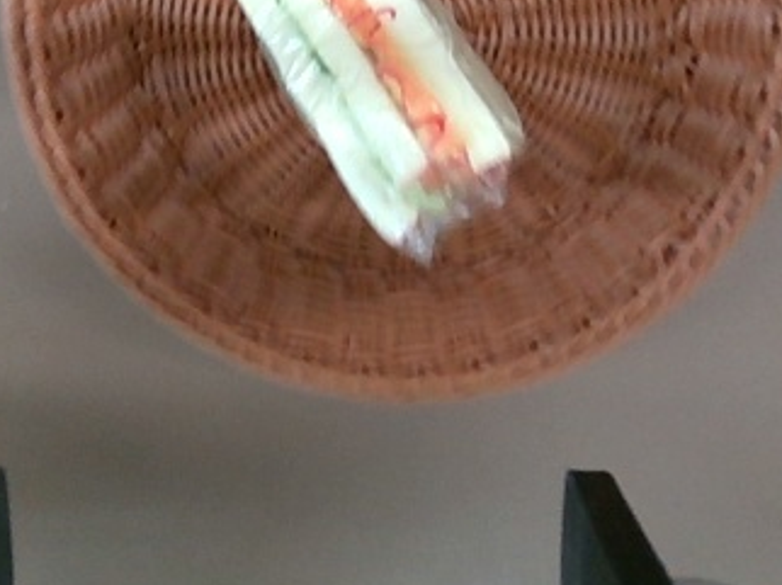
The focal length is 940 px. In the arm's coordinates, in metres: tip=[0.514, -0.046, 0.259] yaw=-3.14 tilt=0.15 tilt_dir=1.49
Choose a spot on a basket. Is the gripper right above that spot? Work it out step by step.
Basket: at (163, 241)
Spot straight below the gripper: (338, 120)
Offset right in the picture ≈ -0.071 m
Offset up in the picture ≈ -0.041 m
Picture right, in the arm's axes = (cos(yaw), sin(yaw)) = (cos(-3.14), sin(-3.14)) = (-1.000, -0.002)
Picture up, in the arm's axes = (-sin(yaw), cos(yaw)) = (0.002, -1.000)
Move = offset right * picture right + offset up * picture up = -0.071 * (-1.000, -0.002) + (-0.041) * (0.002, -1.000) = (0.071, 0.041) m
Goal = tip + move = (0.514, -0.046) + (0.071, 0.041) = (0.585, -0.005) m
Length of the move = sqrt(0.071^2 + 0.041^2) = 0.082 m
Lined up (within 0.02 m)? 0.082 >= 0.02, so no
